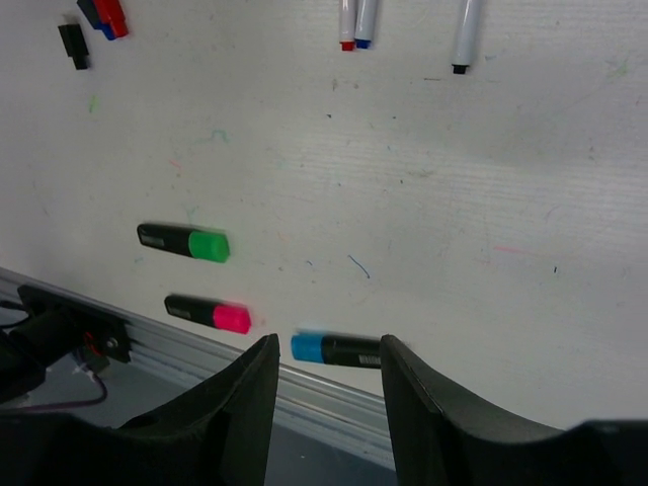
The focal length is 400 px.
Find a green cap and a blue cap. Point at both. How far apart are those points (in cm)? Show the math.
Green cap: pixel (210, 247), depth ≈ 35.5 cm
Blue cap: pixel (305, 344), depth ≈ 36.3 cm
Difference in the image plane ≈ 12.2 cm
Depth difference = 36.3 - 35.5 = 0.8 cm
Distance = sqrt(difference in the image plane^2 + depth difference^2) = sqrt(12.2^2 + 0.8^2) = 12.2 cm
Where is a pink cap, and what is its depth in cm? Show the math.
Pixel: (230, 318)
Edges: (213, 316), (250, 321)
Span in pixels = sqrt((250 - 213)^2 + (321 - 316)^2) = 37 px
True span ≈ 3.8 cm
Distance from the camera = focal length * true span / span in pixels = 400 * 3.8 / 37 = 41.1 cm
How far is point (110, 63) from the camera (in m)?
0.328
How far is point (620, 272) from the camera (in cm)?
23.9
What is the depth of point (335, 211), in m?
0.303
